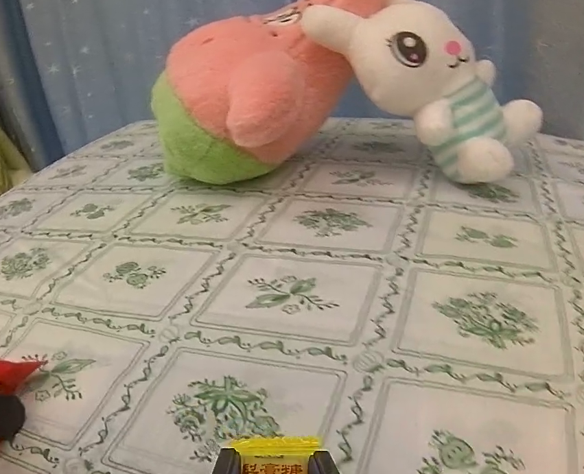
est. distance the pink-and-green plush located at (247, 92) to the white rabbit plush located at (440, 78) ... 0.138 m
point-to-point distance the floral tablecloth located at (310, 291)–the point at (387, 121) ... 0.341 m
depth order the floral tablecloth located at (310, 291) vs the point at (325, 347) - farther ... The floral tablecloth located at (310, 291)
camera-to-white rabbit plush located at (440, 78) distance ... 0.352 m
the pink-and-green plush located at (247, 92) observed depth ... 0.326 m
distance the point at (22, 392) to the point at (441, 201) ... 0.291 m
